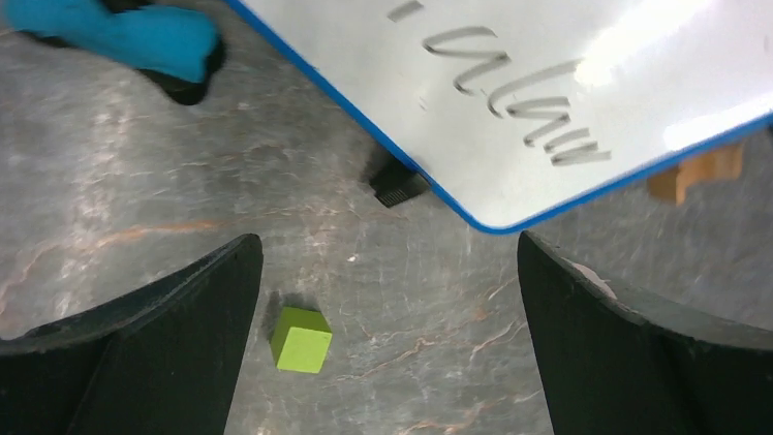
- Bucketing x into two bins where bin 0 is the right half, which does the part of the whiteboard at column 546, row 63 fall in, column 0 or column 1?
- column 0
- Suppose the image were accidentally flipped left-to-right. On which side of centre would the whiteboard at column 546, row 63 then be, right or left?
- left
